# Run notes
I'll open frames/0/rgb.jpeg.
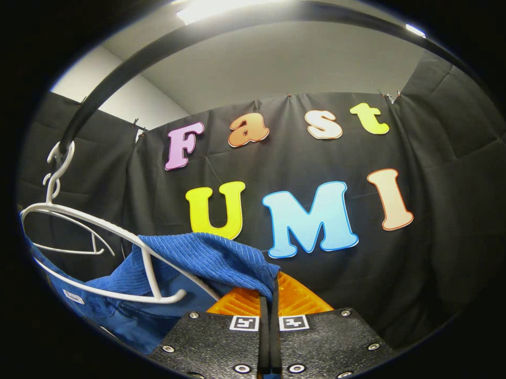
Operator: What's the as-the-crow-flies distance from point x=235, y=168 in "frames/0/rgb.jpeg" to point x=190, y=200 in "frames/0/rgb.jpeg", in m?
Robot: approximately 0.280 metres
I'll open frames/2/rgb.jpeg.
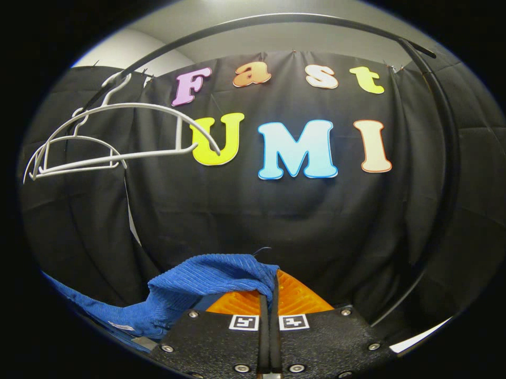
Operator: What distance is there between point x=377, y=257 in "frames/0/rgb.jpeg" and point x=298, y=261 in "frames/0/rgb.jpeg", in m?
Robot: approximately 0.315 metres
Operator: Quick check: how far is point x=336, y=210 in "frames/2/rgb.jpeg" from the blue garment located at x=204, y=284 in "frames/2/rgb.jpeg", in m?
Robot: approximately 0.678 metres
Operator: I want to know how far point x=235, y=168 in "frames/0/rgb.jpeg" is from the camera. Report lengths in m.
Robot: approximately 0.764 metres
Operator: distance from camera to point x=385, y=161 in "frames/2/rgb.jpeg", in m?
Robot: approximately 0.587 metres
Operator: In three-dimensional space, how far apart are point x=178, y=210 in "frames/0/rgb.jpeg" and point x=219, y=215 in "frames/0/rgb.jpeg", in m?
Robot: approximately 0.237 metres
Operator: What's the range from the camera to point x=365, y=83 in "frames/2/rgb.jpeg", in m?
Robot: approximately 0.582 metres
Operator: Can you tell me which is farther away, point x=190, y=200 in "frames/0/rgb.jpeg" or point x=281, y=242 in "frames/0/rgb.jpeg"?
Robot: point x=190, y=200 in "frames/0/rgb.jpeg"
